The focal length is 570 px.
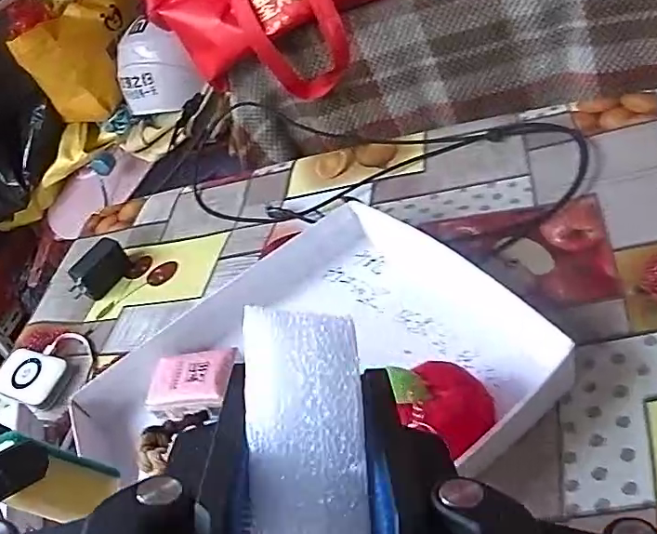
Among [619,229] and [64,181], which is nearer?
[619,229]

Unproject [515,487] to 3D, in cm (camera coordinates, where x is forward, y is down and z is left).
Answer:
(30.2, 12.9, -10.8)

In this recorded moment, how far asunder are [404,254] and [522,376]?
0.149m

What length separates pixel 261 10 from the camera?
63.7 centimetres

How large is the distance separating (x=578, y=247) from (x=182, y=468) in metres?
0.395

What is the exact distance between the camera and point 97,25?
0.852m

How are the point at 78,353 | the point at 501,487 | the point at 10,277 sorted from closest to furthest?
the point at 501,487 → the point at 78,353 → the point at 10,277

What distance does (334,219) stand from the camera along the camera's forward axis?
48.7 centimetres

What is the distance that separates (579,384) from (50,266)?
3.276ft

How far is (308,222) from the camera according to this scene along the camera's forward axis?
0.555 metres

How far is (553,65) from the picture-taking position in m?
0.611

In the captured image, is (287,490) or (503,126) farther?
(503,126)

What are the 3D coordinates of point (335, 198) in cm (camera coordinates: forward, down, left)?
(58.6, -7.0, -0.8)

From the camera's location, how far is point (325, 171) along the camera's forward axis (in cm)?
62.8

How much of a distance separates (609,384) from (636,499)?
0.261 feet

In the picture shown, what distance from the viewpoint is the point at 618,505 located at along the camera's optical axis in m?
0.268

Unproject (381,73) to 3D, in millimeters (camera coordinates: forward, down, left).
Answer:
(685, -242, -67)

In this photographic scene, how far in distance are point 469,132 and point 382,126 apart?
0.184 m

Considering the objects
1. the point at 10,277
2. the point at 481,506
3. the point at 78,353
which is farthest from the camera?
the point at 10,277

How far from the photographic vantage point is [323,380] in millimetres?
106

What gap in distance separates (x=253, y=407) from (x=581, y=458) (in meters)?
0.267

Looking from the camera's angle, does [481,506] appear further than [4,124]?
No

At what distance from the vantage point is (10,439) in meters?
0.226
